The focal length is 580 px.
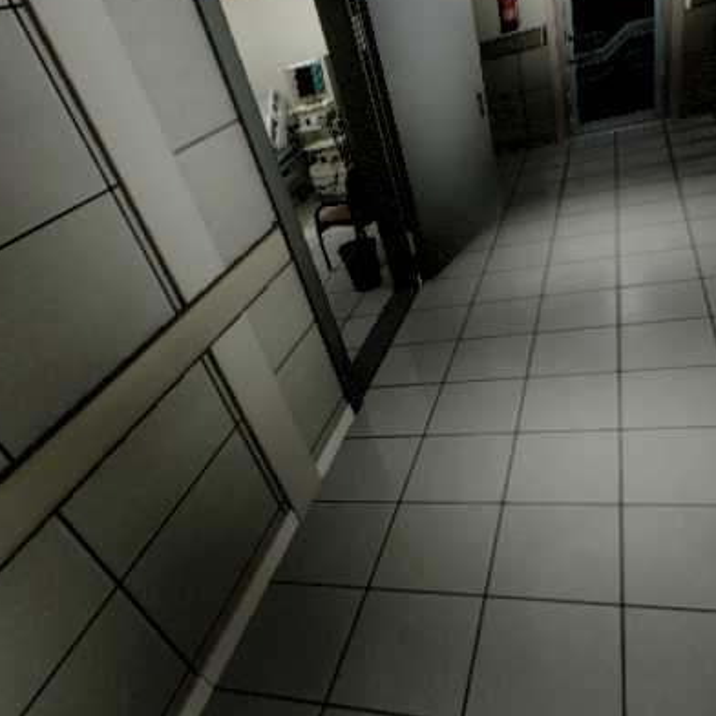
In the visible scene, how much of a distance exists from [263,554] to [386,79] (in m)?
3.18

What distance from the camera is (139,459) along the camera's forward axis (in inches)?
79.1

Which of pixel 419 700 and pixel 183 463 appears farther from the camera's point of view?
pixel 183 463

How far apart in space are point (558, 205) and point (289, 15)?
4.24m

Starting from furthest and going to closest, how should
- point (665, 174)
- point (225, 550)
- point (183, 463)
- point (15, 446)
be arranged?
point (665, 174) → point (225, 550) → point (183, 463) → point (15, 446)

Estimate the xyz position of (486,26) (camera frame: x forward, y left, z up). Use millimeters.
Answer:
(6957, -1467, 3594)

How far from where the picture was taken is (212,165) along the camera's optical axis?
2.56 meters

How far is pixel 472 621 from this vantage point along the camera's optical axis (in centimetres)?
204

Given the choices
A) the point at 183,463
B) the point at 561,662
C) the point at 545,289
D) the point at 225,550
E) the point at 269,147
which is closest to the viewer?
the point at 561,662

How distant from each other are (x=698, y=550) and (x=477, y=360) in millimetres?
1824

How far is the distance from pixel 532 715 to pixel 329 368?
206 cm

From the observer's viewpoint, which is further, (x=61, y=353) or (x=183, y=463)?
(x=183, y=463)

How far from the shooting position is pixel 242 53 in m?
8.06

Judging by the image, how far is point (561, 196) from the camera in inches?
223

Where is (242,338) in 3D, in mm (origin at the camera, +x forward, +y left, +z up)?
(2550, 476, 60)

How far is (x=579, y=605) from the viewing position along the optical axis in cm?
196

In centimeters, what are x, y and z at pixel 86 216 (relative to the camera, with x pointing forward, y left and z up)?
(196, 82, 41)

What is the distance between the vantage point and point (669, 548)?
205 centimetres

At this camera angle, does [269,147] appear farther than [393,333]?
No

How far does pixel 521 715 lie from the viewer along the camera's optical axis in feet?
5.56

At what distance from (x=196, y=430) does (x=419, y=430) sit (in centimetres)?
132

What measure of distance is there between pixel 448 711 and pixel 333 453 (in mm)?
1609

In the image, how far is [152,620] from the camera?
1.96 meters
